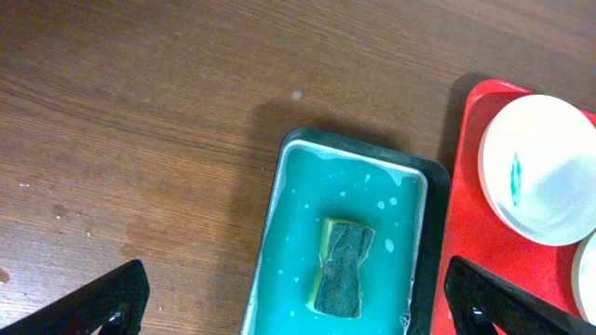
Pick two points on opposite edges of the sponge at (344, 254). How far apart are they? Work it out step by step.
Actual size ≈ 9.5 cm
Edge pixels: (333, 315), (351, 221)
Size in the image = √((351 − 333)² + (315 − 221)²) = 96 px
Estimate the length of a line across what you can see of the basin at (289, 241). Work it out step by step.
Actual size ≈ 19.2 cm
Edge pixels: (264, 229), (438, 266)
Size in the image = √((438 − 264)² + (266 − 229)²) = 178 px
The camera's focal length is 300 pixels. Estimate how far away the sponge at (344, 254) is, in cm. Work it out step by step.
Depth = focal length × actual size ÷ size in the image = 300 × 9.5 ÷ 96 = 29.7 cm
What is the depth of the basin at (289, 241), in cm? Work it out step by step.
Depth = focal length × actual size ÷ size in the image = 300 × 19.2 ÷ 178 = 32.4 cm
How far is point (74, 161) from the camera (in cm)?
29.3
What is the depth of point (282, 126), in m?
0.340
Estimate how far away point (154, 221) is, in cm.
30.0
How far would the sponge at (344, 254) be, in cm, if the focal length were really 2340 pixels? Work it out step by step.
Depth = focal length × actual size ÷ size in the image = 2340 × 9.5 ÷ 96 = 231.6 cm
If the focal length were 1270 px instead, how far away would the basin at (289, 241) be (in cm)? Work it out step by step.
Depth = focal length × actual size ÷ size in the image = 1270 × 19.2 ÷ 178 = 137.0 cm
